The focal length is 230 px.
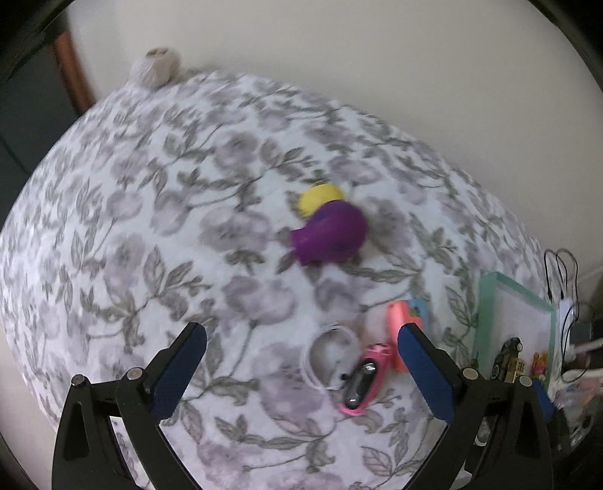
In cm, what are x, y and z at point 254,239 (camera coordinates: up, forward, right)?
(2.0, 22.5, -4.5)

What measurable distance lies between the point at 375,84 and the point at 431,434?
0.51 metres

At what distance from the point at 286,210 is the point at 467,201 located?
0.924 feet

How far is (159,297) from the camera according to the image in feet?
0.63

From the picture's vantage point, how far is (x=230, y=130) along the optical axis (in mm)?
278

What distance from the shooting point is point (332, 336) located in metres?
0.20

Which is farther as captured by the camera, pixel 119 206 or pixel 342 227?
pixel 119 206

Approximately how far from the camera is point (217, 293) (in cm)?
20.2

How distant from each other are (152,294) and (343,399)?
197 millimetres

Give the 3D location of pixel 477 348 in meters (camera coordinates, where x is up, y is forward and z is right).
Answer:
(-0.105, 0.198, 0.208)

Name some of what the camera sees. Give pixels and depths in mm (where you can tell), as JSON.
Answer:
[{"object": "white ring", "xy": [329, 356]}, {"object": "pink watch", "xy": [364, 379], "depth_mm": 151}]

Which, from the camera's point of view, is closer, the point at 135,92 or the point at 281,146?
the point at 281,146

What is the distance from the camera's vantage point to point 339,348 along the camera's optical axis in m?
0.20

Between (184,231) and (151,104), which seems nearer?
(184,231)

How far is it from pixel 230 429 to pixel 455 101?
1.705 ft

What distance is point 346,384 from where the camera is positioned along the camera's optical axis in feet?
0.52

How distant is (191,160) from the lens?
0.25m

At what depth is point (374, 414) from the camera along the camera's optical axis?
17.6cm
